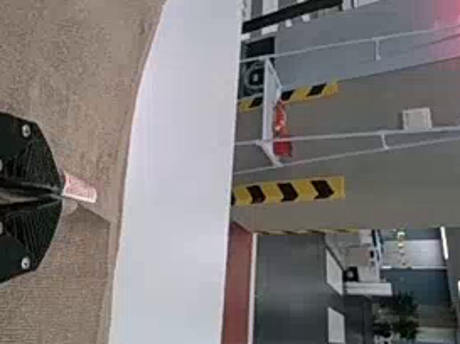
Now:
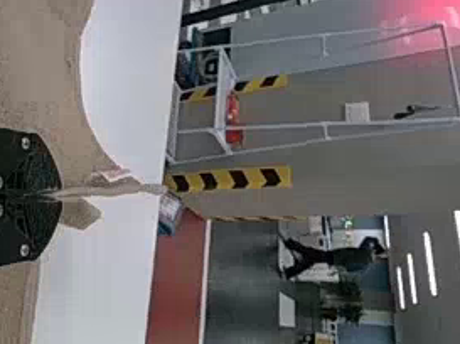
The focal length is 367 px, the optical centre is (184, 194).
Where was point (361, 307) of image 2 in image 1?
[417, 324]
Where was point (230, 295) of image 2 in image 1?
[277, 310]
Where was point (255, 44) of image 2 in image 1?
[301, 52]
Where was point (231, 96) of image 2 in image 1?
[278, 107]
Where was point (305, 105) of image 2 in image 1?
[358, 112]
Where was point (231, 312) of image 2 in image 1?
[279, 327]
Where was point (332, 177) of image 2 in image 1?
[391, 189]
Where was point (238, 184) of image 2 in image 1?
[287, 197]
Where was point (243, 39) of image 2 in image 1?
[289, 48]
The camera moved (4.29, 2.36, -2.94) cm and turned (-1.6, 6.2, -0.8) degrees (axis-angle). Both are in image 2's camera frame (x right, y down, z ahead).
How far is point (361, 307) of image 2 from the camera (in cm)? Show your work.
Match in image 1: (417, 324)
Lens distortion: small
Corrected for the turn = (417, 324) rotated by (1.6, -6.2, 0.8) degrees = (361, 308)
Shift in y = 308 - 307 = 1 px, too small to triangulate
Estimated depth ≈ 1245.5 cm
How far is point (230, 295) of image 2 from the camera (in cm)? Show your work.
Match in image 1: (277, 310)
Lens distortion: small
Corrected for the turn = (277, 310) rotated by (1.6, -6.2, 0.8) degrees = (234, 298)
Shift in x = 234 - 230 = 4 px, too small to triangulate
Estimated depth ≈ 370.0 cm
